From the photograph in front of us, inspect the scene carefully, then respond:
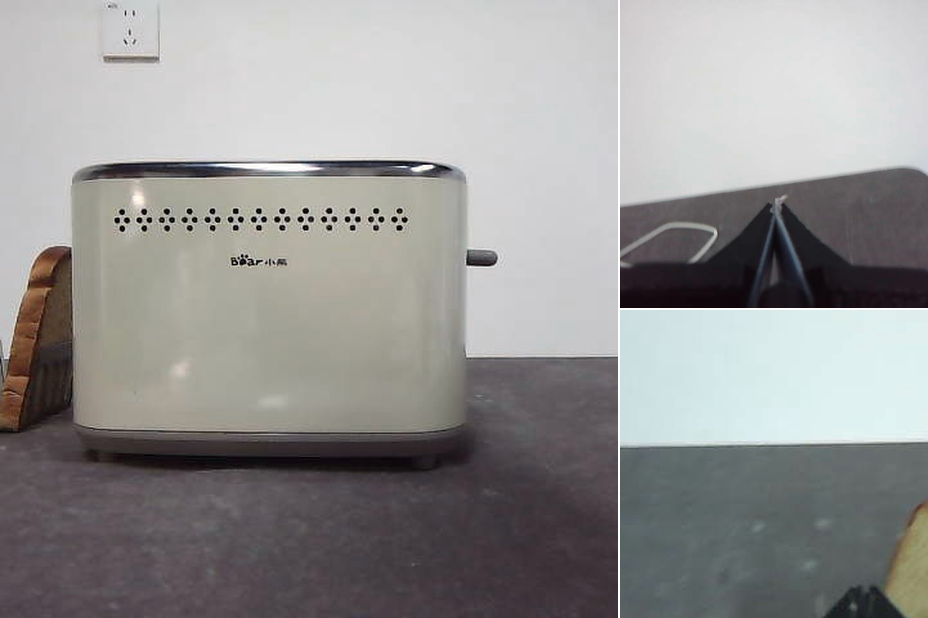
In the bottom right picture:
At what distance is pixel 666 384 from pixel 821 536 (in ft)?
0.97

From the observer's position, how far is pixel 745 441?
0.80 metres

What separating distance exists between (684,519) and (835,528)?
15.1 centimetres

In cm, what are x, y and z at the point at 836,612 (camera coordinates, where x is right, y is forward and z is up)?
(1.2, 11.5, -2.8)

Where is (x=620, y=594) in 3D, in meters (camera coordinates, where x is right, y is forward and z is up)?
(-0.126, 0.527, -0.109)

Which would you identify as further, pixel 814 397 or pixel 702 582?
pixel 814 397

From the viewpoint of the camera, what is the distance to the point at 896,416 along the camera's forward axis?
781 mm

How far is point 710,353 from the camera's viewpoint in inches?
29.34

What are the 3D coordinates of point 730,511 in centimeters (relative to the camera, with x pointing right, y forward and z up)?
(-4.5, 64.4, -5.0)

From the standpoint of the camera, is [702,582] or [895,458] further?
[895,458]

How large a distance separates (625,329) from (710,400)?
12.2cm

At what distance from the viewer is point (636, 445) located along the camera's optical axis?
2.619 feet

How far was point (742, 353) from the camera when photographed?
74.5cm

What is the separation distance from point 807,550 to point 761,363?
27.3 centimetres

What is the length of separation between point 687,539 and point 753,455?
0.19 meters

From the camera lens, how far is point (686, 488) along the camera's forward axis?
68.9 centimetres

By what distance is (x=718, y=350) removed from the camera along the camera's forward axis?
0.74 metres

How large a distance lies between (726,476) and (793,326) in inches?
7.65

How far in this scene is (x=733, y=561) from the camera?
56.3 cm

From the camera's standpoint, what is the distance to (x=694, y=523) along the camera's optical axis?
62.4cm
